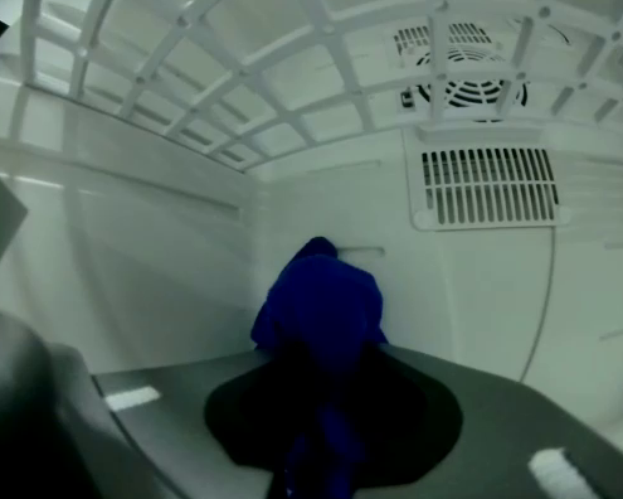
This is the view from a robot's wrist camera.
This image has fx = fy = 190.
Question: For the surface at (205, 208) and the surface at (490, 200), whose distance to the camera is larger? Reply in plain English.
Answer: The surface at (205, 208) is further away.

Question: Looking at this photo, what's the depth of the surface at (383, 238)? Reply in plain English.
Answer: That's 11.2 cm.

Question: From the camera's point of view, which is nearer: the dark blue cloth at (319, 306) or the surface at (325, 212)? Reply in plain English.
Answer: It looks like the dark blue cloth at (319, 306) is nearer.

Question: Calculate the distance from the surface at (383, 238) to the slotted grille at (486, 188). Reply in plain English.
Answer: ~7.2 cm

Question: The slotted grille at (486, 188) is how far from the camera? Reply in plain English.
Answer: 8.2 cm from the camera.

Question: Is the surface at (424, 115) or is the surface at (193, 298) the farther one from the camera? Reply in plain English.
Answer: The surface at (193, 298) is deeper.

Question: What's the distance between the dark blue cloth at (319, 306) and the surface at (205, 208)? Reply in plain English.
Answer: It comes to 9.8 cm.

